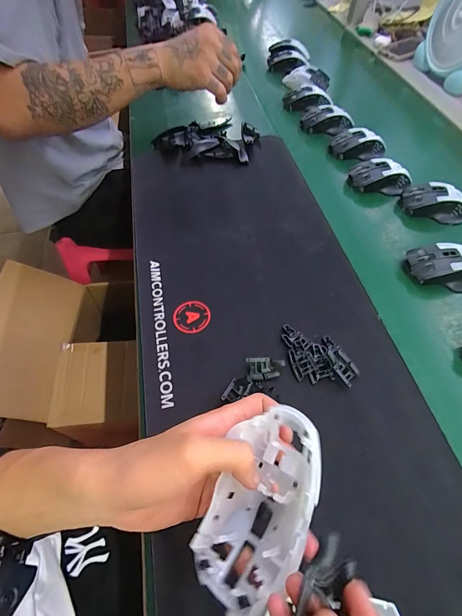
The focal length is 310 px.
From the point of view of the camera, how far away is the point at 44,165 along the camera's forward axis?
0.61 m

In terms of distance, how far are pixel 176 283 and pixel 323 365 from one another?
22.6 cm

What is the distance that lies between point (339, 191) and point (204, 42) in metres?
0.32

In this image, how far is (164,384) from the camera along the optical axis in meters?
0.35

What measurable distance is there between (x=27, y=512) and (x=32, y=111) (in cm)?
49.4

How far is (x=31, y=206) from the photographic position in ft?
2.26

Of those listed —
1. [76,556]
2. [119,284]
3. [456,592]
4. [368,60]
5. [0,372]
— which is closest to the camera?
[456,592]

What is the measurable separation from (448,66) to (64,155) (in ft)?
3.10

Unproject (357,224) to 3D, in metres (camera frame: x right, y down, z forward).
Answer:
(0.210, -0.138, 0.514)

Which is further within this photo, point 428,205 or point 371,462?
point 428,205

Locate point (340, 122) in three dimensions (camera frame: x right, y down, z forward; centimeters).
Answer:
(23.6, -39.8, 66.9)

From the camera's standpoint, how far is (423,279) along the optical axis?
1.433 feet

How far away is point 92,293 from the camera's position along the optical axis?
82.7 centimetres

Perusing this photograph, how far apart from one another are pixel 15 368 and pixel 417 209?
2.649 ft

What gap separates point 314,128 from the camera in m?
0.67

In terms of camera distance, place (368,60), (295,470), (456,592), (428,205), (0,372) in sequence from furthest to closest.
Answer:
1. (368,60)
2. (0,372)
3. (428,205)
4. (456,592)
5. (295,470)

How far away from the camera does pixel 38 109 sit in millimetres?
443

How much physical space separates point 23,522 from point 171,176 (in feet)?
1.78

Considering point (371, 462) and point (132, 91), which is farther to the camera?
point (132, 91)

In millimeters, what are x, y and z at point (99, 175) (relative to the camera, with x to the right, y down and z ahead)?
(-300, -301, 707)

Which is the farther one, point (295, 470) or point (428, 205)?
point (428, 205)

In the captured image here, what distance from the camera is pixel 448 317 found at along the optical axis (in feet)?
1.36

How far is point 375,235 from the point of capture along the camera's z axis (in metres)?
0.50
